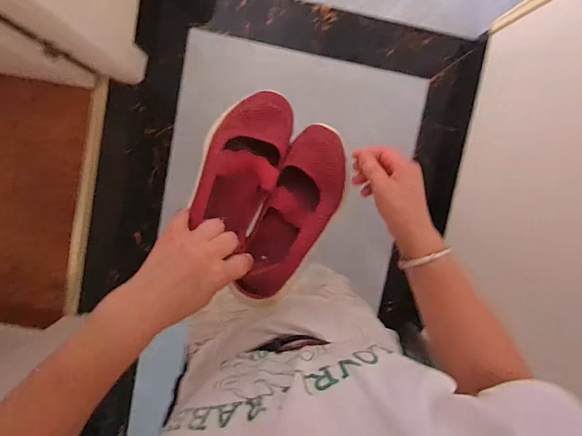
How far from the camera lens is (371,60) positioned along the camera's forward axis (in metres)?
1.293

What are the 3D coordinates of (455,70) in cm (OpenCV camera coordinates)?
(54.1, -48.5, 125.6)

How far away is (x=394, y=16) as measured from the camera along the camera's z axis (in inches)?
53.10

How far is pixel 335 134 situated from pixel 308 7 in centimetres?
96.8

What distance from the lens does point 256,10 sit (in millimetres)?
1247

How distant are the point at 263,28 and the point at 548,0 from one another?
0.803 metres

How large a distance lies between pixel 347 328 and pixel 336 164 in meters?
0.211

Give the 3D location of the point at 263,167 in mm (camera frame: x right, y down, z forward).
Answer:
(-32, -58, 443)

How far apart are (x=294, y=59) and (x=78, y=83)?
27.00 inches

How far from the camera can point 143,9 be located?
3.743 feet

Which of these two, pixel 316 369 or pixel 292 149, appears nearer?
pixel 316 369

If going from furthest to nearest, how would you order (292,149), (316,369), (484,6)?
(484,6) > (292,149) > (316,369)

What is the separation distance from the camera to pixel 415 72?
4.216 ft

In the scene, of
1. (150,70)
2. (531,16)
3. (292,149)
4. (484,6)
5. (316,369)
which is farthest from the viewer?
(484,6)

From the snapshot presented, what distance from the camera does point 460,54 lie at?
4.079 feet

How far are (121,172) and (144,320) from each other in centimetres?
107.5

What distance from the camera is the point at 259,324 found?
0.478 m

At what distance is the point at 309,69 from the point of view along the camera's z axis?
1.313m

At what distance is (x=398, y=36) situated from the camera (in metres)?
1.258

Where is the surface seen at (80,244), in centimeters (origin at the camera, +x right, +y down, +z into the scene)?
(-71.6, 9.0, 130.2)

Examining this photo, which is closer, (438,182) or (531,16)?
(531,16)

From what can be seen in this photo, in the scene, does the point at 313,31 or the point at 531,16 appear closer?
the point at 531,16

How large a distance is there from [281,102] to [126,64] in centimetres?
89.6
